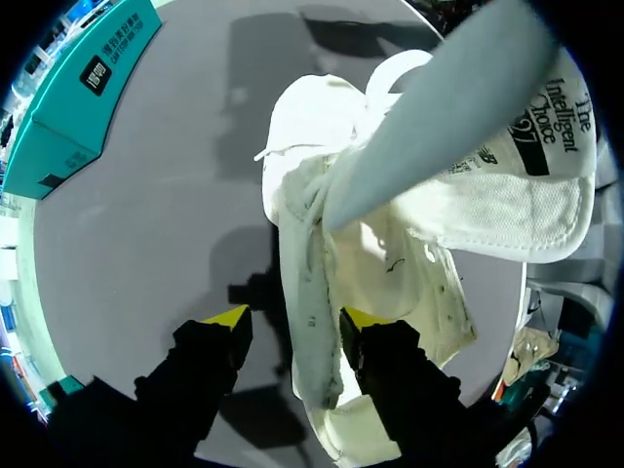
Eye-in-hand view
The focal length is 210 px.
Point [173, 190] — depth (cm)? 16.4 cm.
How far does the camera sit from point [132, 289] (cm)? 15.3 cm.
How far off is point [241, 387] from whoever took this picture (cm)? 15.6 cm.
Checking: how far is point [183, 132] from my camera right now (cm)? 16.8 cm.
Point [164, 356] closer than 30 cm to the lens? (yes/no) Yes.
At what distance from the camera does point [169, 175] appear (cm)? 16.4 cm.
